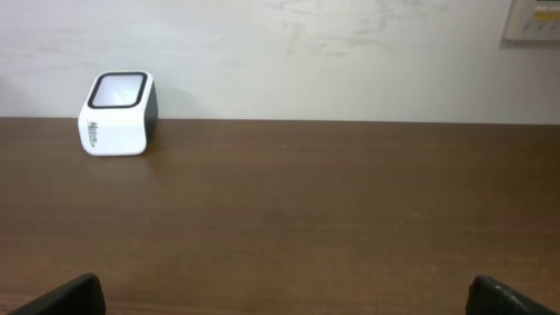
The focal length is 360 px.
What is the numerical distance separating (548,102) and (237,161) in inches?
21.14

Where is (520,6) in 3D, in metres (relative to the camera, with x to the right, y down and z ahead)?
(0.357, -0.224, 0.531)

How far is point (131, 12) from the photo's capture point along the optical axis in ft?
1.830

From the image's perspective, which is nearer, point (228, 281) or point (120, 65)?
point (228, 281)

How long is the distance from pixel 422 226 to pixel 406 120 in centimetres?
29.4

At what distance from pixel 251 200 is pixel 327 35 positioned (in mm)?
301

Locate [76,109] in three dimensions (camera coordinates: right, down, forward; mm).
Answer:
(-361, -85, 638)

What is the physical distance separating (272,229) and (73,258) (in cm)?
19.2

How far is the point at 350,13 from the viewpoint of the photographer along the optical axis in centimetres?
55.0

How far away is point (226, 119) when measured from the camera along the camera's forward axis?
634mm

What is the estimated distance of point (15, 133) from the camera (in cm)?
58.4

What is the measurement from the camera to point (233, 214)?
1.305 feet

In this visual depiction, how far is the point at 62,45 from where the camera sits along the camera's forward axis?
584mm

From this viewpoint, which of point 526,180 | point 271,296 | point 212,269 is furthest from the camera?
point 526,180

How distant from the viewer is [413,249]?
0.348m

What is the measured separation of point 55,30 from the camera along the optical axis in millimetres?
574

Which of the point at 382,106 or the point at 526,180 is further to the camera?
the point at 382,106

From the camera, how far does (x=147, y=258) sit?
13.33 inches

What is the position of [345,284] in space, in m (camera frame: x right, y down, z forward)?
(0.057, 0.110, 0.311)

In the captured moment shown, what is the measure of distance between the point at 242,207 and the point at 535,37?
518mm

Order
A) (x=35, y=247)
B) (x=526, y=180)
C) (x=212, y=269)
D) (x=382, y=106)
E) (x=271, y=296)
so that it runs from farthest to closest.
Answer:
(x=382, y=106)
(x=526, y=180)
(x=35, y=247)
(x=212, y=269)
(x=271, y=296)

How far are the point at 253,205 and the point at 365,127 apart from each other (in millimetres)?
280

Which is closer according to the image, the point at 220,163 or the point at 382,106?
the point at 220,163
